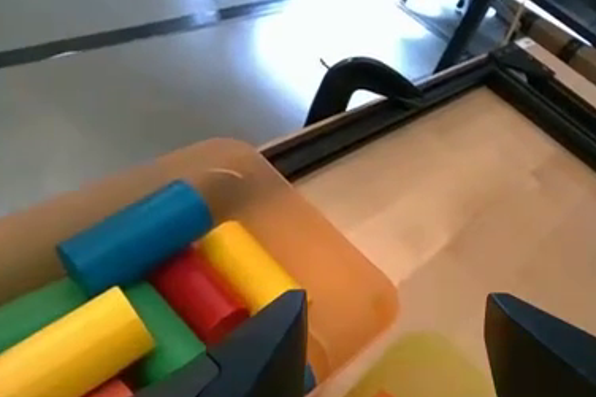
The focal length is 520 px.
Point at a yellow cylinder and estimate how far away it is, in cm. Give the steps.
Position in the image: (254, 272)
Edge pixels: (229, 281), (264, 251)
Apparent size = √((264 - 229)² + (281 - 251)²) = 46 px
True size ≈ 2.3 cm
Distance from the camera = focal length · true size / apparent size = 520 · 2.3 / 46 = 26.0 cm
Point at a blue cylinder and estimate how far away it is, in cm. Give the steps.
Position in the image: (108, 256)
Edge pixels: (72, 277), (206, 203)
Apparent size = √((206 - 72)² + (277 - 203)²) = 153 px
True size ≈ 6.4 cm
Distance from the camera = focal length · true size / apparent size = 520 · 6.4 / 153 = 21.8 cm
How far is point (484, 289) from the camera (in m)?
0.345
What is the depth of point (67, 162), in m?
1.376
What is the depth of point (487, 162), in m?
0.443
